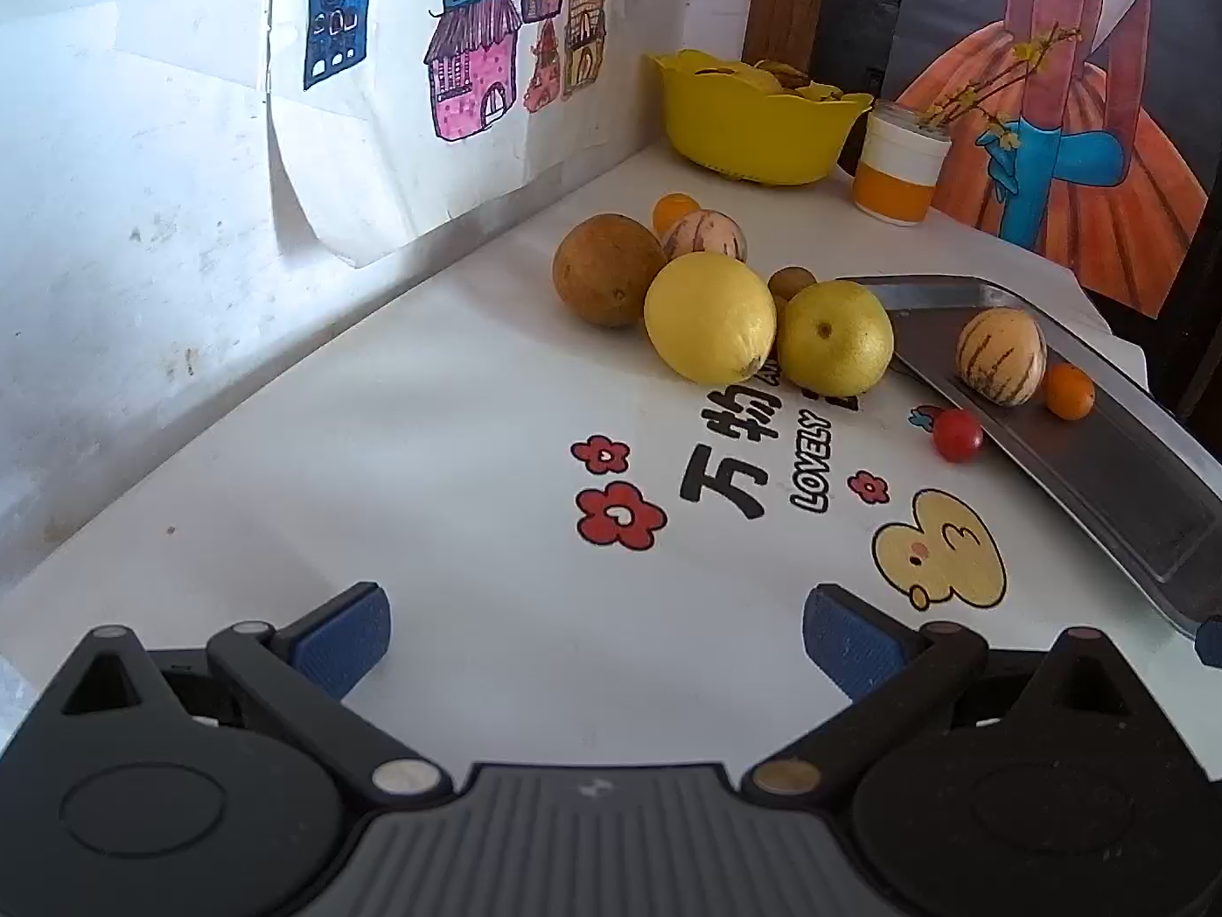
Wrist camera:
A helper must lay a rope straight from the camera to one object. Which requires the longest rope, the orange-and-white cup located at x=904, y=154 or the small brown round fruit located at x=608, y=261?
the orange-and-white cup
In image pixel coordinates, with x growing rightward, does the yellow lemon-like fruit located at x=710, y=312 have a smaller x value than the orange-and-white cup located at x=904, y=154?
yes
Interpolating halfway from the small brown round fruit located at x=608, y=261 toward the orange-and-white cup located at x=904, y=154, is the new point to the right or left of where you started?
right
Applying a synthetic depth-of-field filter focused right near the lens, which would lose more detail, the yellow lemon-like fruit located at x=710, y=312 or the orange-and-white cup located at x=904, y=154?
the orange-and-white cup
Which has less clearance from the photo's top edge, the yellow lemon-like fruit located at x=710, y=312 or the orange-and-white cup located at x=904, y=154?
the orange-and-white cup
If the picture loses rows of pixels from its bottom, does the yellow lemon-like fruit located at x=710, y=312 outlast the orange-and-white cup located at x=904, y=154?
no
